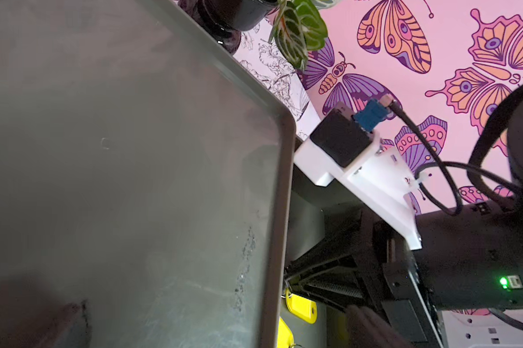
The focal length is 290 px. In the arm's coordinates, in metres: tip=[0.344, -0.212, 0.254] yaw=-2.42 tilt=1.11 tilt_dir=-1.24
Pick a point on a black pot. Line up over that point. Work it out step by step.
Black pot: pixel (225, 7)
Going straight down, the gripper lands at: (164, 324)
Error right in the image: about 0.081 m
Error up in the image: about 0.324 m
Image right, in the arm's axes = (cos(yaw), sin(yaw)) = (cos(-2.42), sin(-2.42)) = (-0.751, -0.661)
Image up, in the arm's axes = (-sin(yaw), cos(yaw)) = (0.661, -0.751)
Move = error right * image right + error up * image up = 0.081 * (-0.751, -0.661) + 0.324 * (0.661, -0.751) = (0.153, -0.297) m
Goal = tip + move = (0.344, -0.212) + (0.153, -0.297) = (0.497, -0.509) m
Length of the move = sqrt(0.153^2 + (-0.297)^2) = 0.334 m
Already lined up (within 0.02 m)? 0.334 >= 0.02, so no
